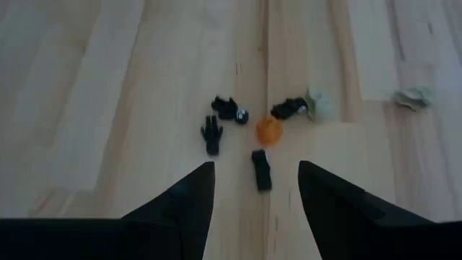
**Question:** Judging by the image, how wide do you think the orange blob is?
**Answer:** 2.3 centimetres

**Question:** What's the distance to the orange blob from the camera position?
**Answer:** 20.2 centimetres

